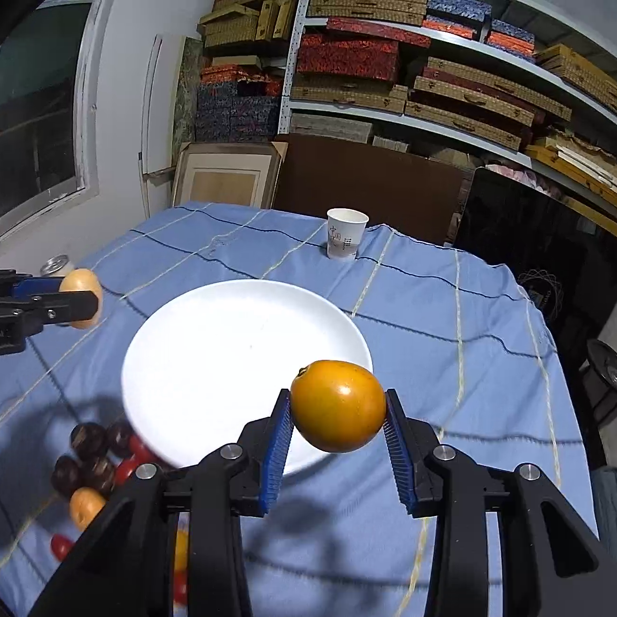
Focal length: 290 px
Q1. Does `assert z(the paper cup) >= z(the orange fruit seen at (338, 404))` pass, with z the distance along the camera's optical axis?
a) no b) yes
A1. b

Q2. If the camera were focused on the paper cup, would switching to the orange fruit seen at (338, 404) mean focusing nearer?
a) yes b) no
A2. a

